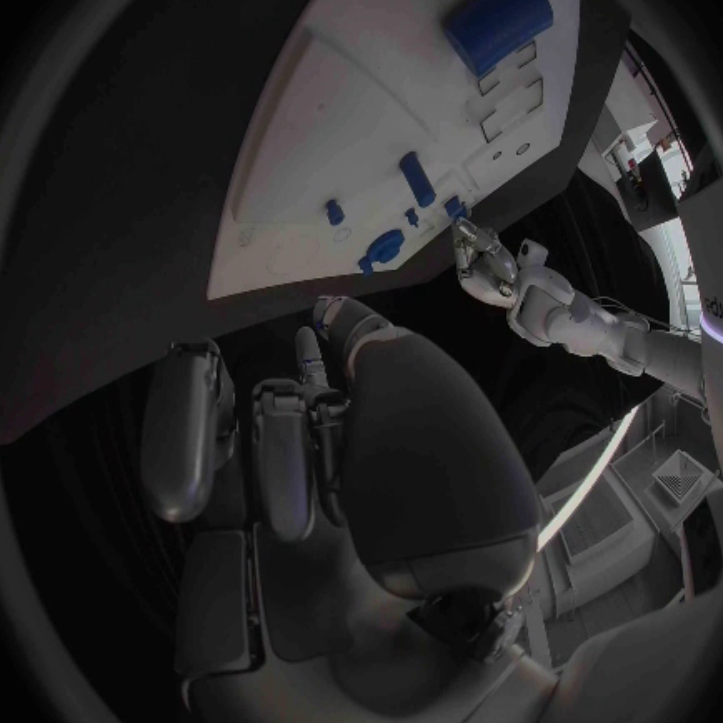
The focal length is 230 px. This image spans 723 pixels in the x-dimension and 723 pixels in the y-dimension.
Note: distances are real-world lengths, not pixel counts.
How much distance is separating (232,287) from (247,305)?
0.06m

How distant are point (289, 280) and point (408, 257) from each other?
27.7 cm

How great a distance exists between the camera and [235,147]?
0.320ft

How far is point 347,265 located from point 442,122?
0.691 feet

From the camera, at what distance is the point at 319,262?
0.891ft

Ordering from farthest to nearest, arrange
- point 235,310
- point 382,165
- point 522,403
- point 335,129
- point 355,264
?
point 522,403
point 355,264
point 235,310
point 382,165
point 335,129

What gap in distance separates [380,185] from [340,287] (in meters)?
0.24

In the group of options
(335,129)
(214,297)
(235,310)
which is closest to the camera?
(335,129)

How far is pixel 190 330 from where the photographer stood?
0.23 m

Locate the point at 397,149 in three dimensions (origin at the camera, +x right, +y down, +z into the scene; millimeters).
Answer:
(26, -129, 140)

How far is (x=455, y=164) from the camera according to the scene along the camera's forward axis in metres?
0.20

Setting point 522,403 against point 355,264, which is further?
point 522,403

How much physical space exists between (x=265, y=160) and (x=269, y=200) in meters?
0.03

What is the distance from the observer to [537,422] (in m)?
0.91

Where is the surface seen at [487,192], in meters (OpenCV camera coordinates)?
(0.209, -0.228, 0.298)

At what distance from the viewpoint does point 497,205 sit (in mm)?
384

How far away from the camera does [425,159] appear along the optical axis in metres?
0.16

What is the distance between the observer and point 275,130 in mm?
86

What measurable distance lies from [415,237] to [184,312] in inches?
13.97

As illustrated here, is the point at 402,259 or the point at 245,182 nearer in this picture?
the point at 245,182

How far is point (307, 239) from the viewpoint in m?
0.21

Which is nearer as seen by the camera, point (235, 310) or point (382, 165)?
point (382, 165)

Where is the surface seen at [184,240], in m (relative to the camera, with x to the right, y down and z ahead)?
(-0.133, -0.072, 0.127)
